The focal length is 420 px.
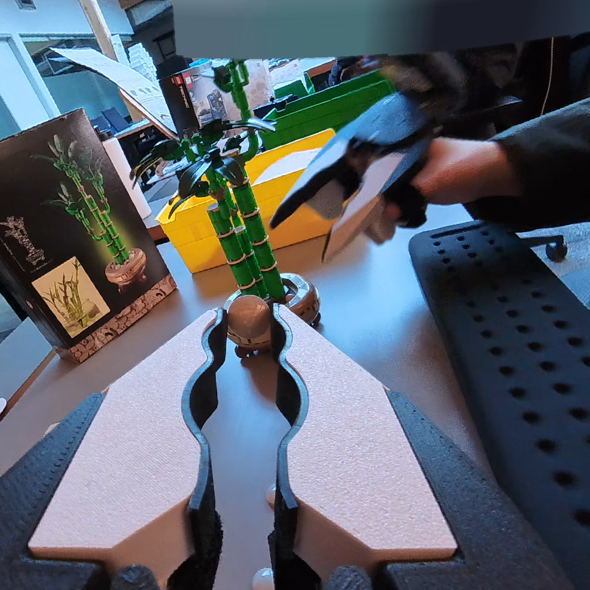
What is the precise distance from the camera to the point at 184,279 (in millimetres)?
670

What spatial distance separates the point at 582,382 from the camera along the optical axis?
268mm

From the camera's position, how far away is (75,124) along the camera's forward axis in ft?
1.710

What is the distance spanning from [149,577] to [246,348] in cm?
37.1

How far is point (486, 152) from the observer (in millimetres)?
416

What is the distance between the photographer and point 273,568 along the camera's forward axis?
0.736 ft

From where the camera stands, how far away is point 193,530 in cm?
6.6

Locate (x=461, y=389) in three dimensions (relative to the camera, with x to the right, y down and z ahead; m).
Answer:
(0.117, 0.070, 0.309)

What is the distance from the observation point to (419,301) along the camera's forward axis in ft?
1.405

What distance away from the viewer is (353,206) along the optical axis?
364 millimetres

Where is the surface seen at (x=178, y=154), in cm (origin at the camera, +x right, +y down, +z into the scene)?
(-8.7, -9.9, 31.1)

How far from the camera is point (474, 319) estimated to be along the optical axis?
1.143 ft

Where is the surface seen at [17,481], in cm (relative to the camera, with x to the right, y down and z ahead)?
(-5.0, 3.3, 6.6)
